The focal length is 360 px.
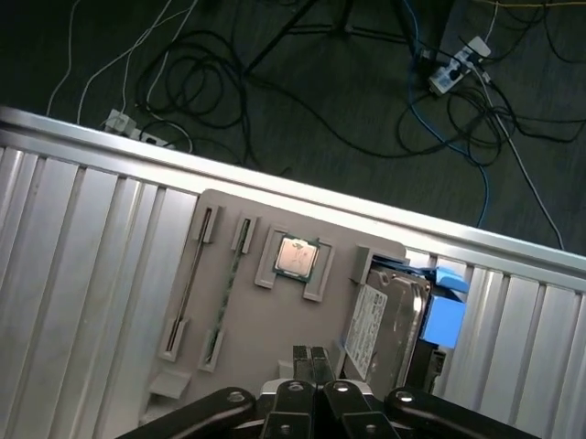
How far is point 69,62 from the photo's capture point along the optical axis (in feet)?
3.876

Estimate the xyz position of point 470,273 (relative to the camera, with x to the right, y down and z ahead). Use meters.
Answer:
(0.180, 0.050, 0.366)

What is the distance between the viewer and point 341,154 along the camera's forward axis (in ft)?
3.925

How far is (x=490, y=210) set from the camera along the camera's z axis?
1214mm

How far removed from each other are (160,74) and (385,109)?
75.2 cm

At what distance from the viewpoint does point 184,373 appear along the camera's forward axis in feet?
1.114

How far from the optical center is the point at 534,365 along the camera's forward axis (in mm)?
363

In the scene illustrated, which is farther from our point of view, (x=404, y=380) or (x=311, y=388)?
(x=404, y=380)

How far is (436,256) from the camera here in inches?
14.40

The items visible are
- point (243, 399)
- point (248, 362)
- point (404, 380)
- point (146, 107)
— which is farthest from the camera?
point (146, 107)

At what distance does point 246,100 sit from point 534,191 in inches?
39.98

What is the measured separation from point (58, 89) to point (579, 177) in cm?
177.4

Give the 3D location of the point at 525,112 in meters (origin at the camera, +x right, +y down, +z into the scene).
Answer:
(0.790, -0.381, 1.220)

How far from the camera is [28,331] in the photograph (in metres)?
0.343

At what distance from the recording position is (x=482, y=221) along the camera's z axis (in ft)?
3.976

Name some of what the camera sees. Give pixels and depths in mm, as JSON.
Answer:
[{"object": "processor chip", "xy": [295, 259], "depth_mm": 337}, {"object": "disk", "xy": [389, 322], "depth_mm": 237}, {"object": "grey parts tray", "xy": [230, 210], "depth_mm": 347}, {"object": "memory stick", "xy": [227, 293], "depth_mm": 335}]

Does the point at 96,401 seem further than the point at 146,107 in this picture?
No

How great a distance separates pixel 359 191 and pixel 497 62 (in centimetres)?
65.3
